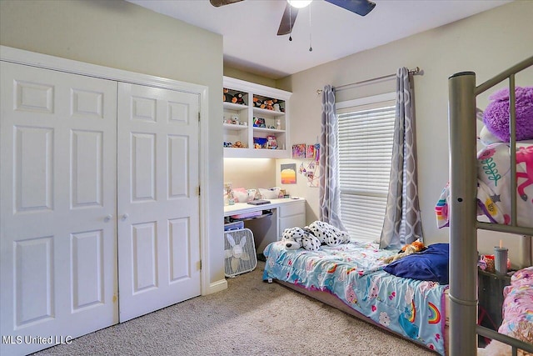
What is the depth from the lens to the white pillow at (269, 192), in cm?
418.8
